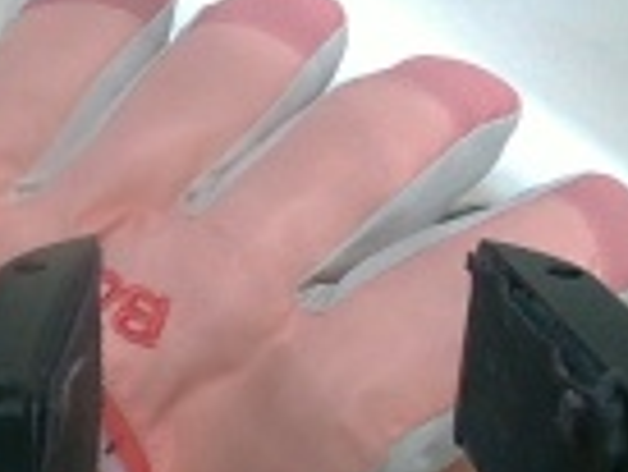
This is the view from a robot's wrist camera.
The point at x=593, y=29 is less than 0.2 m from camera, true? No
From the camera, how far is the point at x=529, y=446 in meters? The depth at the point at x=529, y=446 is 0.091 m.
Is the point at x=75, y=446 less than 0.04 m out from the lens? No
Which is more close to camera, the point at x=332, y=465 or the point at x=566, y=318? Comparing how far the point at x=332, y=465 and the point at x=566, y=318 are from the camera, the nearer is the point at x=566, y=318.
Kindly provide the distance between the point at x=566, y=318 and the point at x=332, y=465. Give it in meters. The straight-line distance between the point at x=566, y=318 and the point at x=332, y=465 is 0.052 m.
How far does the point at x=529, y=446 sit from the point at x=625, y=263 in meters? Going straight from the point at x=625, y=263 to the point at x=529, y=446 covers 0.085 m.
